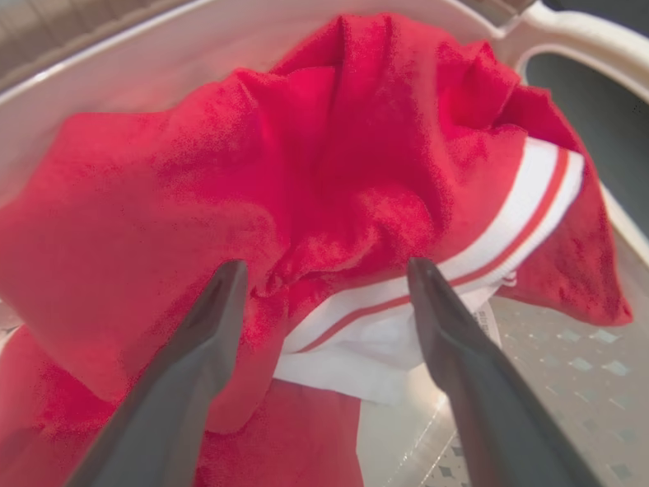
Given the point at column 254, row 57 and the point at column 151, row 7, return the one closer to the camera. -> the point at column 151, row 7
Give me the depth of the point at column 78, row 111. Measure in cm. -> 12.1 cm
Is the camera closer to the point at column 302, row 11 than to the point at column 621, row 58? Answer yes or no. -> no
